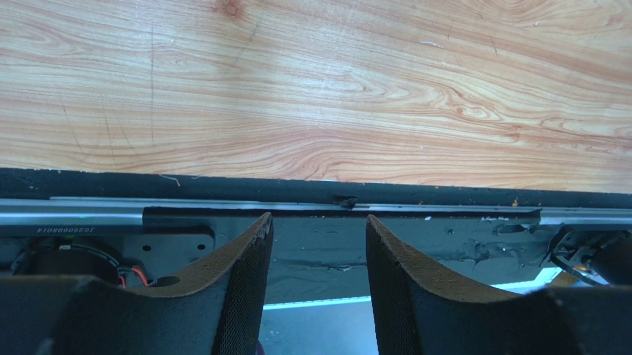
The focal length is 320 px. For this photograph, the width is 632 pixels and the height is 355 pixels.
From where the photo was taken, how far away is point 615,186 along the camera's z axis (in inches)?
14.80

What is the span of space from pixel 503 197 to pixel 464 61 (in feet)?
0.64

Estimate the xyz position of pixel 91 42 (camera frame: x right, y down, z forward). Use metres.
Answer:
(-0.125, -0.075, 0.172)

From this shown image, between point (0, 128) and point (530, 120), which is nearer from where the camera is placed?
point (0, 128)

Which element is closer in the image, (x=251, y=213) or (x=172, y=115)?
(x=172, y=115)

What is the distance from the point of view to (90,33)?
170 millimetres

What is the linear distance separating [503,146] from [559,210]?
17.9 centimetres

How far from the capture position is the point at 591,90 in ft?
0.92

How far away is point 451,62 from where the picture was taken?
0.23 meters

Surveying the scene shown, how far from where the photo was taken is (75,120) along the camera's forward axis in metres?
0.19

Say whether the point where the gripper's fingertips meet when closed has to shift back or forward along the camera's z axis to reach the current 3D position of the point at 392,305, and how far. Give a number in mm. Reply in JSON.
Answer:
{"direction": "back", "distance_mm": 58}

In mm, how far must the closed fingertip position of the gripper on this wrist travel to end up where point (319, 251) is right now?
169

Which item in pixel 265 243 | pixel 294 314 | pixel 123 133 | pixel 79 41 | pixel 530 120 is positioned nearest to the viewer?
pixel 265 243

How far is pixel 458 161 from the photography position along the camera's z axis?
29.1cm

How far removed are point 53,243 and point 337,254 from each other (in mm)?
227

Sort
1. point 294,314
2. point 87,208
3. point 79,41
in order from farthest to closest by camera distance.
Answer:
1. point 294,314
2. point 87,208
3. point 79,41

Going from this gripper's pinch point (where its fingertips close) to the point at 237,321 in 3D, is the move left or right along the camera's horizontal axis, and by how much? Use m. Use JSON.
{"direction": "left", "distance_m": 0.021}

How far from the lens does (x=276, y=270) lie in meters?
0.31

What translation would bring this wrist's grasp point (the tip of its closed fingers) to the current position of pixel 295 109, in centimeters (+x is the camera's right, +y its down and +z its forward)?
(-1.7, -6.9, 7.4)

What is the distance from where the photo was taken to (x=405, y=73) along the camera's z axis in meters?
0.23

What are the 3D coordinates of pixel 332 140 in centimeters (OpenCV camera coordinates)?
(0.9, -3.0, 24.6)

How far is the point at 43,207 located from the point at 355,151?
0.760 ft

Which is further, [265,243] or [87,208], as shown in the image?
[87,208]

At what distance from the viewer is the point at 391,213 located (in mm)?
314

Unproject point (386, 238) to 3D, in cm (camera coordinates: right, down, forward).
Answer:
(2.3, 2.0, 11.1)

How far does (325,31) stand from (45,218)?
0.23 meters

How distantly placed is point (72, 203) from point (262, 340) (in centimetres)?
24.9
